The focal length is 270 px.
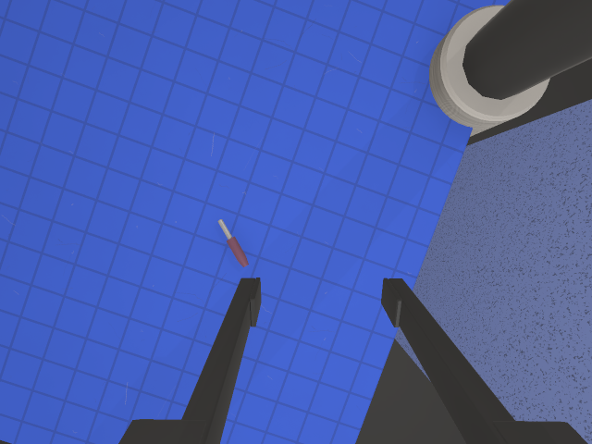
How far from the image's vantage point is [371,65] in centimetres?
22.6

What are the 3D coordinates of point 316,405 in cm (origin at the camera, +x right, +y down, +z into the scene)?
(1.8, 16.1, 23.6)

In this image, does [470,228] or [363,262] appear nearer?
[363,262]

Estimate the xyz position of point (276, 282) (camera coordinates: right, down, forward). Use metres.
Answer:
(-0.017, 0.052, 0.231)

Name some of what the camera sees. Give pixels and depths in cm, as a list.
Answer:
- plug (234, 245): 22.1 cm

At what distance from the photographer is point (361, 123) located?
0.228 meters

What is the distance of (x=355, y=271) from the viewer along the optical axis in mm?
232

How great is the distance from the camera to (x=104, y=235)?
22.6 centimetres

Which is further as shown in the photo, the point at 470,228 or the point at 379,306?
the point at 470,228

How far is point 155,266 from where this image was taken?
22.8 cm

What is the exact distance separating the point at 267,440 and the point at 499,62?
1.124 ft

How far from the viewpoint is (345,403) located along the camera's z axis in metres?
0.236

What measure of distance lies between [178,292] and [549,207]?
67.0 cm

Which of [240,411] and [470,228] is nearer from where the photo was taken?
[240,411]

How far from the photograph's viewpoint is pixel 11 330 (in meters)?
0.227

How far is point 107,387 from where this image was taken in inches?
9.09

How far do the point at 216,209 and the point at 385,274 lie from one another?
0.155m

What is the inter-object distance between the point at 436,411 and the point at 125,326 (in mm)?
1410
